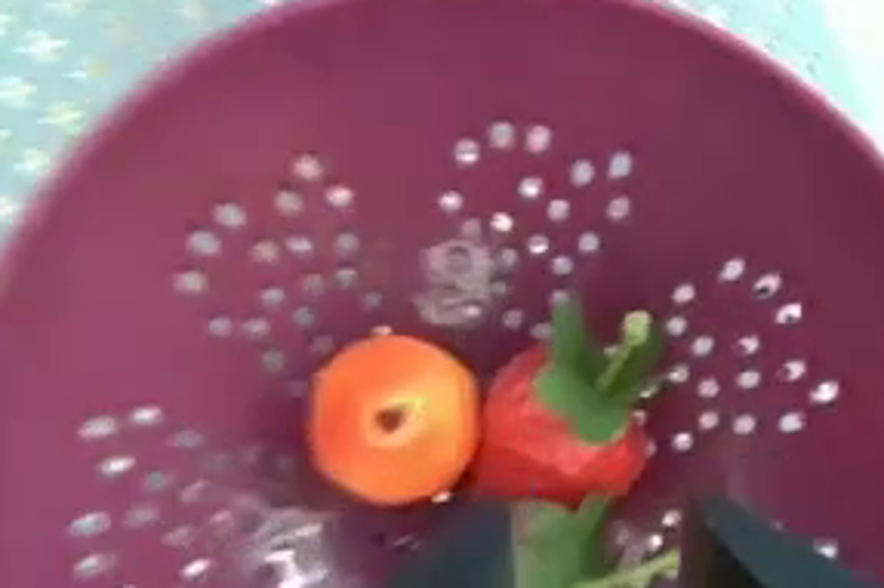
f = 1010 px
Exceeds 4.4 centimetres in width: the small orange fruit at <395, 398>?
no

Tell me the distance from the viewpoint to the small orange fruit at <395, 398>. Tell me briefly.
16.8 centimetres.

